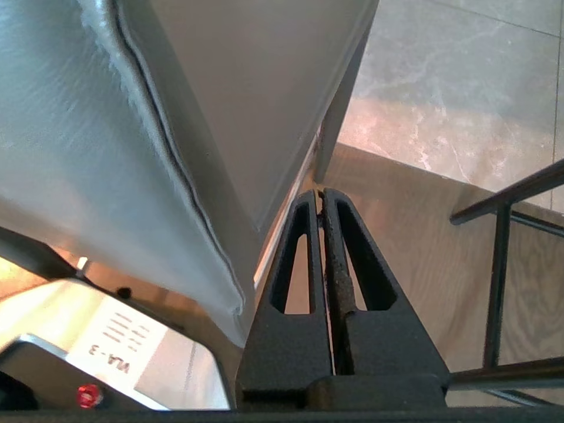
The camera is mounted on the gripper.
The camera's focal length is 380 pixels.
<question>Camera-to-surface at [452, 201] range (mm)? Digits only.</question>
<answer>898</answer>
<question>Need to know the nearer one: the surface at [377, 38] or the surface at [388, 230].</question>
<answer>surface at [388, 230]</answer>
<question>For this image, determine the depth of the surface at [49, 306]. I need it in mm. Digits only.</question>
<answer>540</answer>
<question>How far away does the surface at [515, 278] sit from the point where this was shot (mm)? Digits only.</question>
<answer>831</answer>
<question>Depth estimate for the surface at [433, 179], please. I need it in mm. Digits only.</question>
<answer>917</answer>
